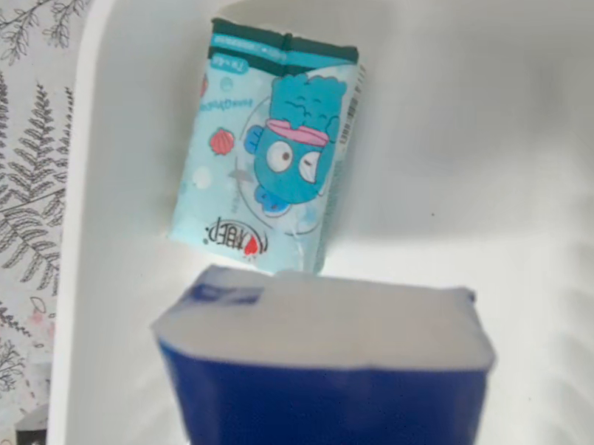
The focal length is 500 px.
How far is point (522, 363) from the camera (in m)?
0.182
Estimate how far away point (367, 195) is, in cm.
18.5
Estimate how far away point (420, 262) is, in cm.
18.4
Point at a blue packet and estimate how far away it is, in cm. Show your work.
Position in the image: (327, 378)
Edges: (190, 440), (474, 440)
Apparent size = 474 - 190 = 284 px
Actual size ~ 3.9 cm
Depth = focal length * actual size / apparent size = 500 * 3.9 / 284 = 6.9 cm
